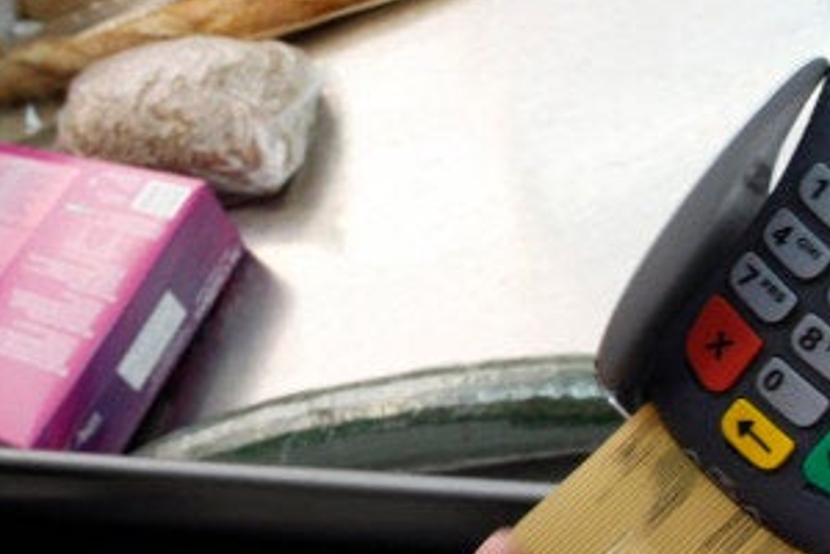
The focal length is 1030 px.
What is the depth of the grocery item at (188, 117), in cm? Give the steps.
Edge pixels: (75, 77), (312, 142)
Actual size ≈ 17.4 cm
Apparent size = sqrt((312 - 75)^2 + (142 - 77)^2) = 246 px
Depth = focal length * actual size / apparent size = 1030 * 17.4 / 246 = 72.9 cm
